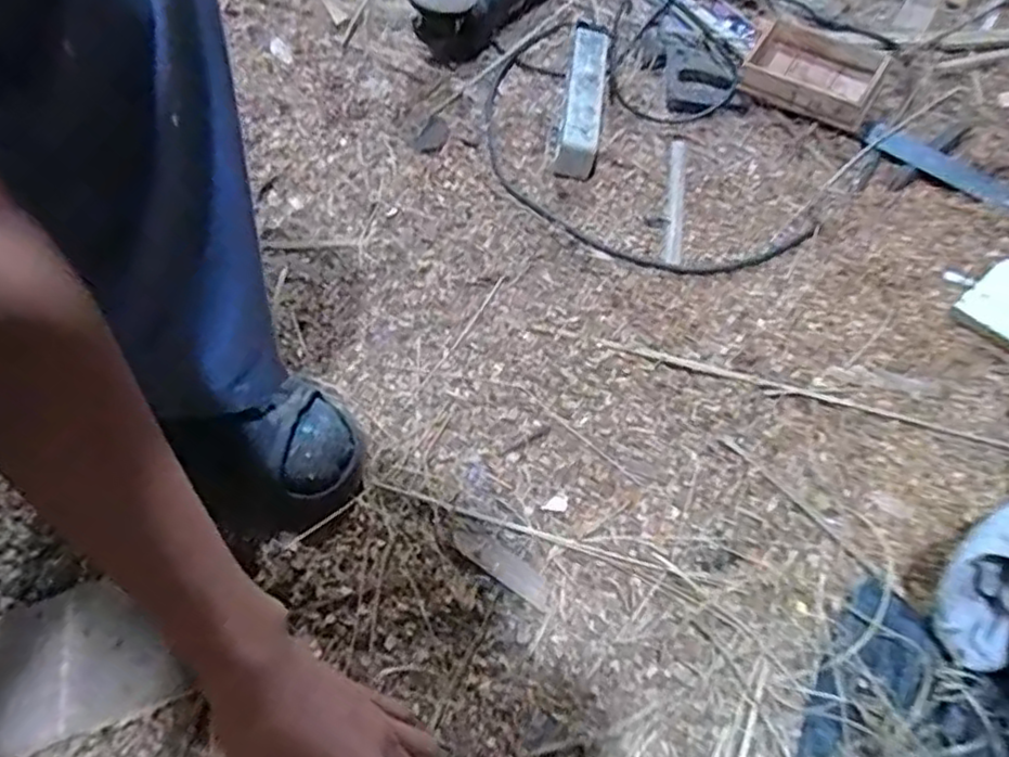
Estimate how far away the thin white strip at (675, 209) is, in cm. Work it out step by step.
Edges: (680, 140), (671, 262)
Real span ~ 13.9 cm
Span in the image = sqrt((680 - 671)**2 + (262 - 140)**2) = 122 px
Focal length ~ 700 px
Depth = focal length * real span / span in the image = 700 * 13.9 / 122 = 79.8 cm
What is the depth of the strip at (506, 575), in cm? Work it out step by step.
Edges: (453, 530), (548, 602)
Real span ~ 9.6 cm
Span in the image = sqrt((548 - 453)**2 + (602 - 530)**2) = 119 px
Depth = focal length * real span / span in the image = 700 * 9.6 / 119 = 56.5 cm
